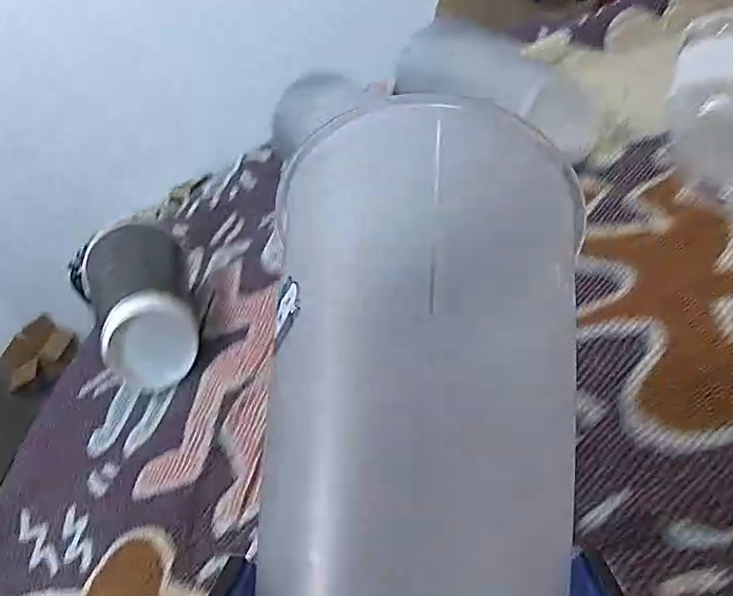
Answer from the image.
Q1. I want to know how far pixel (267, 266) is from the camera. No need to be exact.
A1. about 19 inches

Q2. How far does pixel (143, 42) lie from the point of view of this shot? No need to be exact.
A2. about 71 inches

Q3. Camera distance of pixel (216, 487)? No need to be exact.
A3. about 12 inches

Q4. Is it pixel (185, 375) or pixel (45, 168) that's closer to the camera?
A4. pixel (185, 375)

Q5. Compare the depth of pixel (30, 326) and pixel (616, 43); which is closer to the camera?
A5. pixel (616, 43)

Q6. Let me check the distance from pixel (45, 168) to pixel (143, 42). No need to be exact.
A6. about 25 inches

